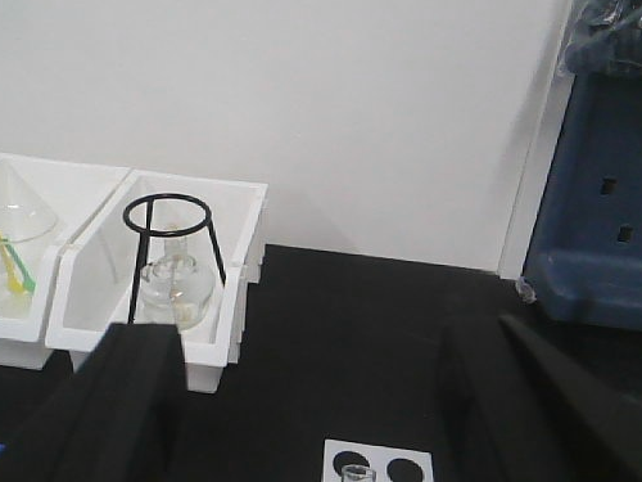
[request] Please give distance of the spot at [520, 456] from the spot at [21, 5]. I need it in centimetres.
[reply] 76.0 cm
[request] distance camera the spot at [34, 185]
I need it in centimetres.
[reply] 72.1 cm
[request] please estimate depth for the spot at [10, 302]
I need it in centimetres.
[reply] 64.4 cm
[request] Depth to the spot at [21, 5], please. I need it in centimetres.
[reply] 68.8 cm
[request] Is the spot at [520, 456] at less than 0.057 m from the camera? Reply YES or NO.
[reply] NO
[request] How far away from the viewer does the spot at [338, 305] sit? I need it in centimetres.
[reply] 71.4 cm
